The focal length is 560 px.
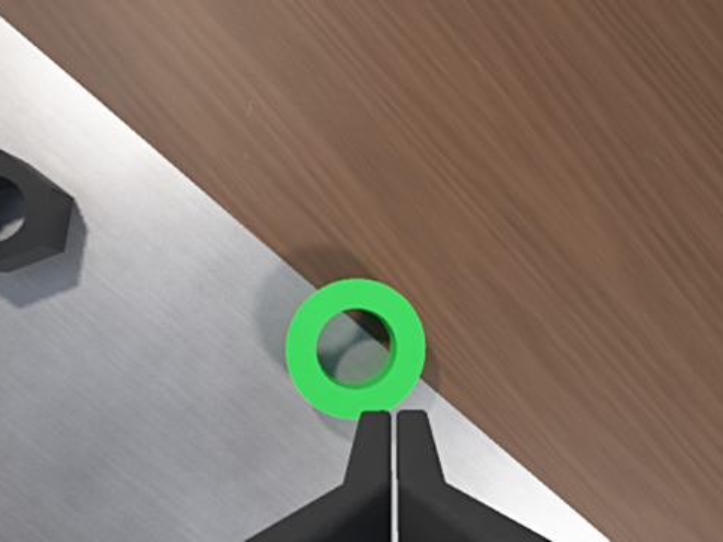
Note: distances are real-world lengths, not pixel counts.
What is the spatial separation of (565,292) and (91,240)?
20.4cm

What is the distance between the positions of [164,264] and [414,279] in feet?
0.34

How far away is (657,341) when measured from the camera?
0.25 metres

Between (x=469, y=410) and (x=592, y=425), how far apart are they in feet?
0.19

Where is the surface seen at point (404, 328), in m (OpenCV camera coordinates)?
(0.017, 0.023, 0.223)

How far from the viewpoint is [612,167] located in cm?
25.8

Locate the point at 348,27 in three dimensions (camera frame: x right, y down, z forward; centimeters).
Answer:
(-0.5, -10.8, 25.1)

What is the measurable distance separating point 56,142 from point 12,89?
0.088 feet

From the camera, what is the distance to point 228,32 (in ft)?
0.81

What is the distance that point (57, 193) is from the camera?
22.1 cm

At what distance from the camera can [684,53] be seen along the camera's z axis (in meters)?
0.27

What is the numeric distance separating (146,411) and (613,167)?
23.1 centimetres

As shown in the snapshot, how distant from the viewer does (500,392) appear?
9.67 inches

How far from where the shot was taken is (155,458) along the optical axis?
23.1cm

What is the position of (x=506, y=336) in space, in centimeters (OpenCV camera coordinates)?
(6.5, 2.9, 24.8)

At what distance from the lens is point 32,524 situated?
8.87 inches

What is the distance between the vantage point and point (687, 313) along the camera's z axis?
0.839ft
